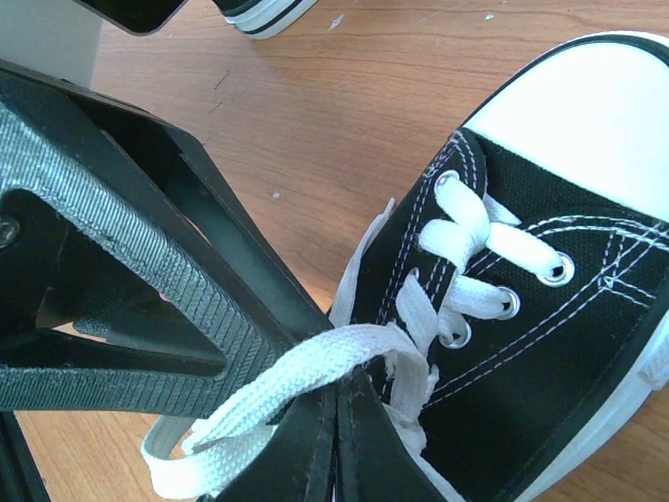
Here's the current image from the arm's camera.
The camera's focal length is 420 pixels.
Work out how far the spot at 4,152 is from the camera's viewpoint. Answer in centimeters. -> 7.1 centimeters.
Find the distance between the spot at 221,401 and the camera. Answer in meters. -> 0.085 meters.
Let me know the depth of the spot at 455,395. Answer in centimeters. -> 11.8 centimeters.
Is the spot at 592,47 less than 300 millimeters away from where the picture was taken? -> Yes.
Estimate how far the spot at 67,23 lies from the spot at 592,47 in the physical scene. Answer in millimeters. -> 144 millimeters.
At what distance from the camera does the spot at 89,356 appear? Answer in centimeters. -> 8.8 centimeters.
